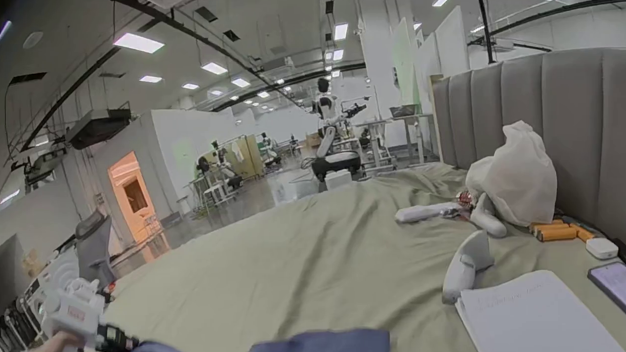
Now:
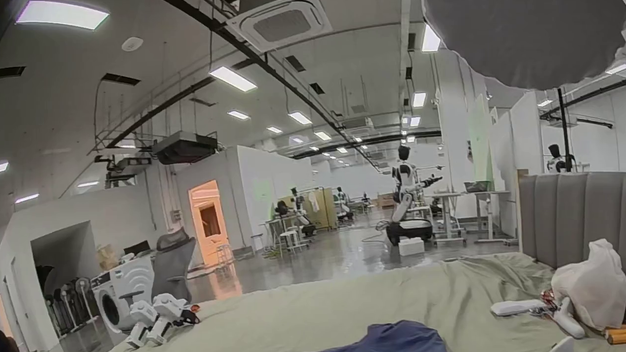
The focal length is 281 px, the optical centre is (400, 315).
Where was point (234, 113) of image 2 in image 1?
[145, 78]
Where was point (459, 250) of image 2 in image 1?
[390, 177]
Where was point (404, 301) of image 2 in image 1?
[304, 226]
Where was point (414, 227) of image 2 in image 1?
[341, 159]
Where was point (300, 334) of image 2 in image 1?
[194, 284]
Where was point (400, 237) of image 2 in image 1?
[326, 171]
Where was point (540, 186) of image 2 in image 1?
[453, 86]
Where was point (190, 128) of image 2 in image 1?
[101, 105]
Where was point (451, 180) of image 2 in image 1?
[378, 109]
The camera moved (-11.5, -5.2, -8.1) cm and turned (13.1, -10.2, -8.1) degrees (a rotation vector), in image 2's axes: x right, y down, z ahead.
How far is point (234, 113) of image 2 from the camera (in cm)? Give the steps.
Match in image 1: (145, 78)
Lens distortion: too large to triangulate
Estimated depth ≈ 533.2 cm
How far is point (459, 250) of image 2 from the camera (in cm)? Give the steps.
Match in image 1: (390, 177)
Lens distortion: too large to triangulate
Estimated depth ≈ 355.0 cm
